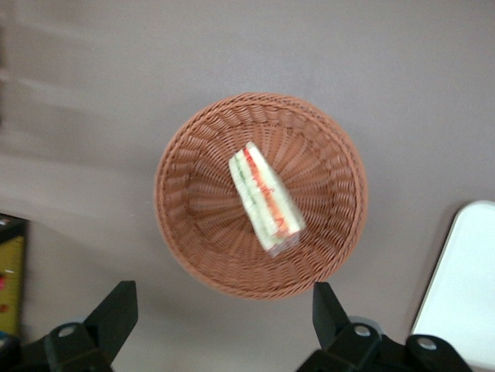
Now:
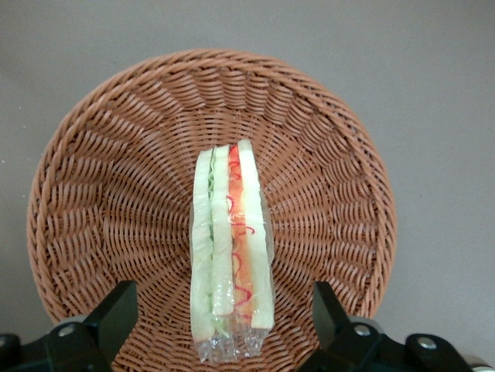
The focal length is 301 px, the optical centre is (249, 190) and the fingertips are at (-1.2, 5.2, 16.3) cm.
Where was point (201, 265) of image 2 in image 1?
[255, 217]
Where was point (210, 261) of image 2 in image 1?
[258, 214]
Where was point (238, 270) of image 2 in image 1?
[273, 212]
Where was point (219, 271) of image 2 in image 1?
[264, 216]
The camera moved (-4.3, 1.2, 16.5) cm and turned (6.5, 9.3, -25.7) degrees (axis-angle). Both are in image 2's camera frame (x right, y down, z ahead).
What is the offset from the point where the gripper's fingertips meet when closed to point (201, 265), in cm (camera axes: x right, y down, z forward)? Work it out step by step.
In image 1: (255, 217)
Lens distortion: small
With the camera's turn undone = (255, 217) rotated by (-6.5, -9.3, 25.7) degrees = (187, 240)
Disparity in y = 240 - 265 = -25 px
Pixels from centre = 240 - 190 = 50 px
Depth = (focal length · move down - pixels from centre · move ahead) / disparity = (301 · 1.2 - 50 · 16.5) / (-25) = (361.2 - 825) / (-25) = -463.8 / (-25) = 18.6 cm
Right of the camera = (x - centre x) · depth / focal length = (201 - 249) · 18.6 / 301 = -3.0 cm
Down from the camera = (y - centre y) · depth / focal length = (265 - 190) · 18.6 / 301 = 4.6 cm
Offset = (right, down, depth) - fingertips = (-3.0, 4.6, 18.6) - (-1.2, 5.2, 16.3) = (-1.8, -0.6, 2.3) cm
Would the fingertips close on that exact spot? no
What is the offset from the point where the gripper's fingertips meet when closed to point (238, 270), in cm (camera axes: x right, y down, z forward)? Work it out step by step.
In image 1: (273, 212)
Lens distortion: small
With the camera's turn undone = (273, 212) rotated by (-6.5, -9.3, 25.7) degrees = (206, 243)
Disparity in x = 206 - 238 = -32 px
Pixels from centre = 206 - 249 = -43 px
Depth = (focal length · move right - pixels from centre · move ahead) / disparity = (301 · (-4.3) - (-43) · 16.5) / (-32) = (-1294.3 - (-709.5)) / (-32) = -584.8 / (-32) = 18.3 cm
Right of the camera = (x - centre x) · depth / focal length = (238 - 249) · 18.3 / 301 = -0.7 cm
Down from the camera = (y - centre y) · depth / focal length = (270 - 190) · 18.3 / 301 = 4.9 cm
Offset = (right, down, depth) - fingertips = (-0.7, 4.9, 18.3) - (-1.2, 5.2, 16.3) = (0.5, -0.3, 2.0) cm
Would the fingertips close on that exact spot? no
